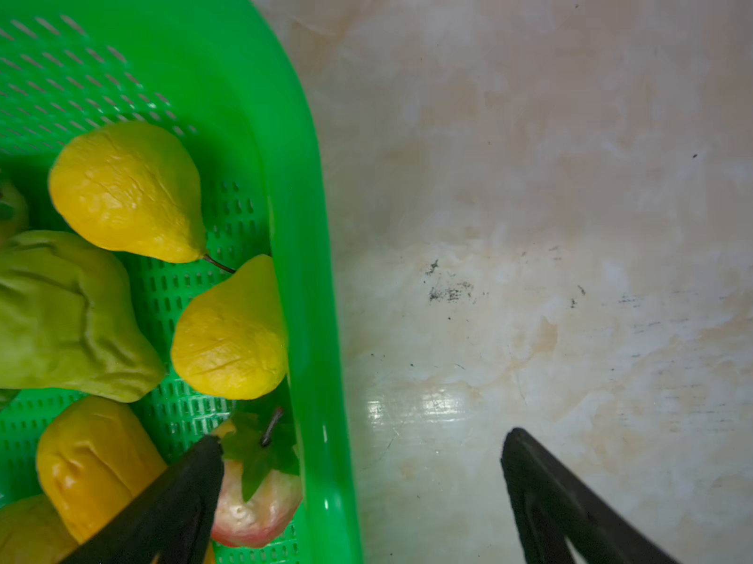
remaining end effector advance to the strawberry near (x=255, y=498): 2 centimeters
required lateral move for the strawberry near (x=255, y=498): left
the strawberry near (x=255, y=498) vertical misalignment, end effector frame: down by 6 centimeters
